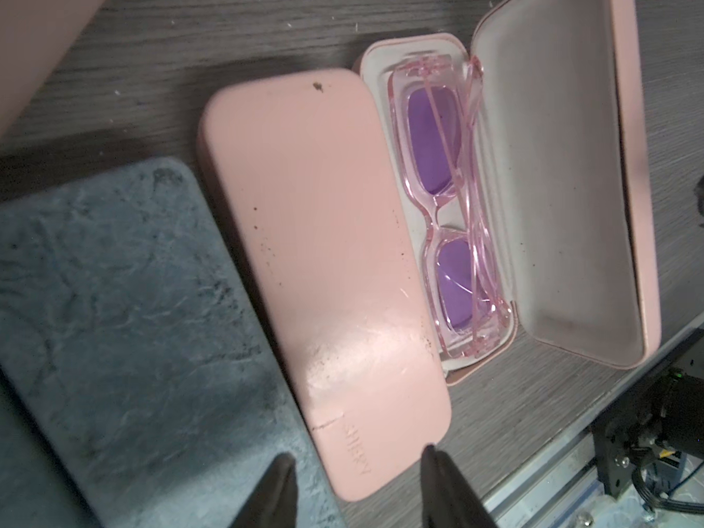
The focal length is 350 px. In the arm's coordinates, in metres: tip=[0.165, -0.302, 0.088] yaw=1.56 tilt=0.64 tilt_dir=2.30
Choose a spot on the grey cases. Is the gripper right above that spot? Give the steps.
Grey cases: at (90, 326)
Where the gripper would land: (304, 419)
Gap right in the picture ≈ -0.062 m
Gap up in the picture ≈ 0.038 m
Picture right, in the arm's axes = (cos(yaw), sin(yaw)) = (cos(1.56), sin(1.56)) = (0.011, 1.000)
Picture up, in the arm's axes = (-sin(yaw), cos(yaw)) = (-1.000, 0.011)
Move = gap right × picture right + gap up × picture up = -0.062 × (0.011, 1.000) + 0.038 × (-1.000, 0.011) = (-0.039, -0.062) m
Target = tip + move = (0.165, -0.302) + (-0.039, -0.062) = (0.126, -0.364) m
Length of the move = √((-0.039)² + (-0.062)²) = 0.073 m
Lined up (within 0.02 m)? 0.073 ≥ 0.02, so no
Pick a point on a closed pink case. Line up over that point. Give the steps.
Closed pink case: at (316, 278)
Where the gripper would land: (304, 419)
Gap right in the picture ≈ 0.006 m
Gap up in the picture ≈ 0.049 m
Picture right, in the arm's axes = (cos(yaw), sin(yaw)) = (cos(1.56), sin(1.56)) = (0.011, 1.000)
Picture up, in the arm's axes = (-sin(yaw), cos(yaw)) = (-1.000, 0.011)
Move = gap right × picture right + gap up × picture up = 0.006 × (0.011, 1.000) + 0.049 × (-1.000, 0.011) = (-0.049, 0.007) m
Target = tip + move = (0.165, -0.302) + (-0.049, 0.007) = (0.116, -0.295) m
Length of the move = √((-0.049)² + 0.007²) = 0.049 m
Lined up to begin with (within 0.02 m)? 0.049 ≥ 0.02, so no
